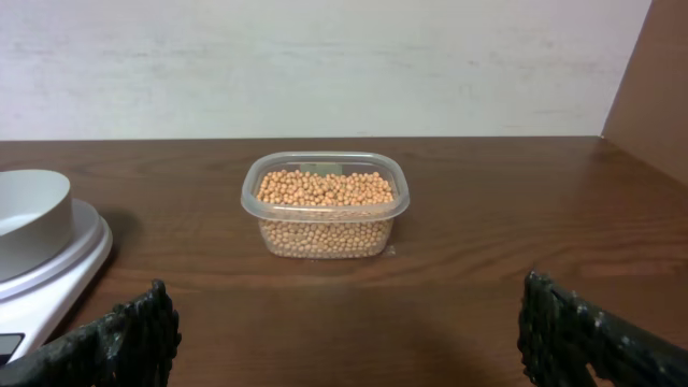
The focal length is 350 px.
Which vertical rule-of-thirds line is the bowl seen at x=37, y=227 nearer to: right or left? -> Left.
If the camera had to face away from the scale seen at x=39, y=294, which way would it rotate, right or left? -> Right.
